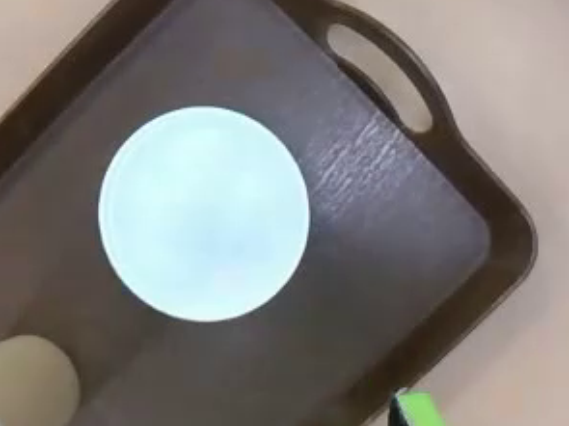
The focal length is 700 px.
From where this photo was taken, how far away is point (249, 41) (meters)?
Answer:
0.416 meters
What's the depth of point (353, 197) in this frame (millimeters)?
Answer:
419 millimeters
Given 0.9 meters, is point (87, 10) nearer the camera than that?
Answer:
Yes
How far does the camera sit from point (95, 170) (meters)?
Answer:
0.426 meters
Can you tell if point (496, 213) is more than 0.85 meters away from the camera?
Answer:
No
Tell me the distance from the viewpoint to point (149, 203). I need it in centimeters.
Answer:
37.1 centimeters
